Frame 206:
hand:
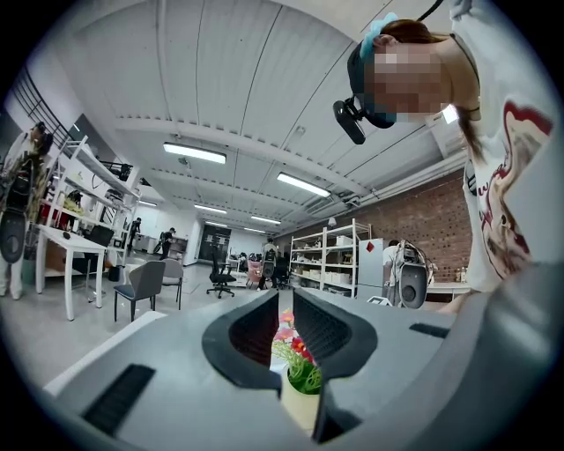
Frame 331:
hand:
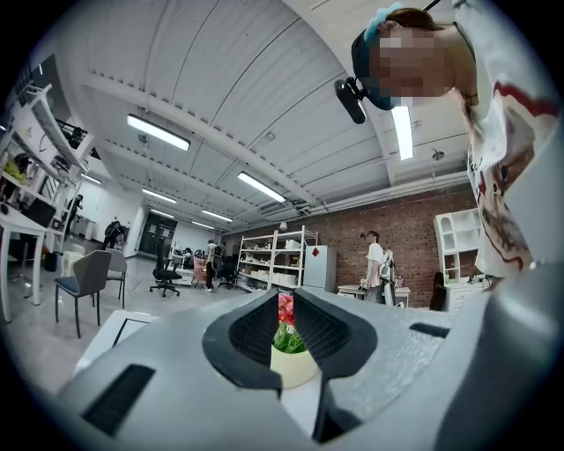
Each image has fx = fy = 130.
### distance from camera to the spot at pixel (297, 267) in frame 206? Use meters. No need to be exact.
4.6

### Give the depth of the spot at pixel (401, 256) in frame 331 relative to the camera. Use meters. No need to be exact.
2.1

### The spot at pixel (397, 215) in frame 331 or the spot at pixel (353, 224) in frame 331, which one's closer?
spot at pixel (397, 215) in frame 331

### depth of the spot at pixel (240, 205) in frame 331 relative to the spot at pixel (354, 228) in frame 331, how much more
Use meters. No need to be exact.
1.5

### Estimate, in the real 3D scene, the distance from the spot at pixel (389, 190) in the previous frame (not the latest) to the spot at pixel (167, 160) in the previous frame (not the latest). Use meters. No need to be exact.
5.3

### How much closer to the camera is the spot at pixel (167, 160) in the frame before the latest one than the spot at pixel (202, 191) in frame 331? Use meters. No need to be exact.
1.4

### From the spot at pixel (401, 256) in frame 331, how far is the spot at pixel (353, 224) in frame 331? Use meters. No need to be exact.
1.3

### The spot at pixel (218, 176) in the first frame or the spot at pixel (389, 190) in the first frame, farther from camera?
spot at pixel (218, 176) in the first frame

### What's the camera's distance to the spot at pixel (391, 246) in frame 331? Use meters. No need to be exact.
2.3

